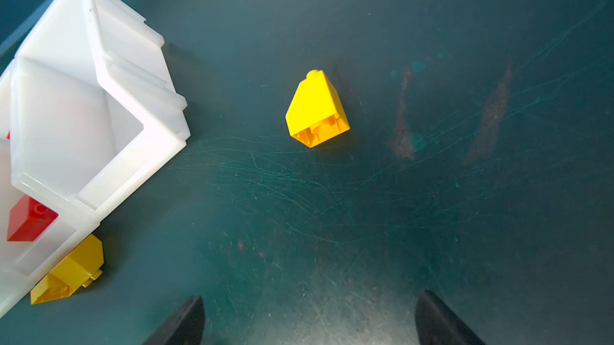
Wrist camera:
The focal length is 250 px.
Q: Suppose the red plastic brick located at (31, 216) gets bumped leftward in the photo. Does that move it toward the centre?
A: No.
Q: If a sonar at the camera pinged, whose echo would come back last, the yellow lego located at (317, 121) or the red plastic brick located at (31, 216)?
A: The red plastic brick.
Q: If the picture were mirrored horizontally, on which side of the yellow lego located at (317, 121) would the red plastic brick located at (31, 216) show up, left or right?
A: Right.
